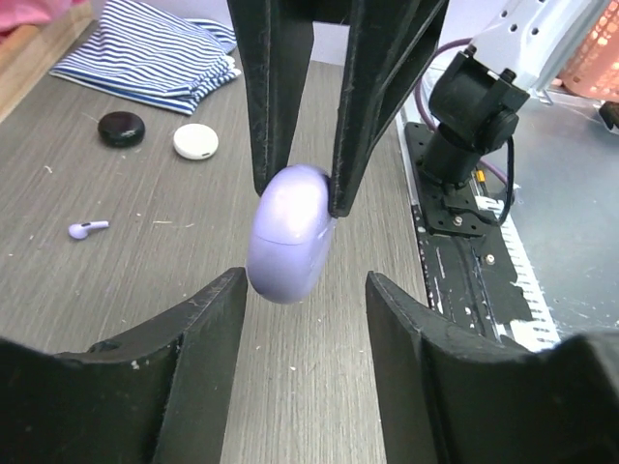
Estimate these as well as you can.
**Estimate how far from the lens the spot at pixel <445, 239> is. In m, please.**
about 0.423 m

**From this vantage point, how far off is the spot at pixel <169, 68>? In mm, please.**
about 504 mm

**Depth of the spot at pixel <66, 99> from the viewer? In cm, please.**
about 45.7 cm

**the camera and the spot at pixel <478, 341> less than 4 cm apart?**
no

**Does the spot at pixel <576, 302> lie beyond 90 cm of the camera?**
no

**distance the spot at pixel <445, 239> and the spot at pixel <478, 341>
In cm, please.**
about 36.3 cm

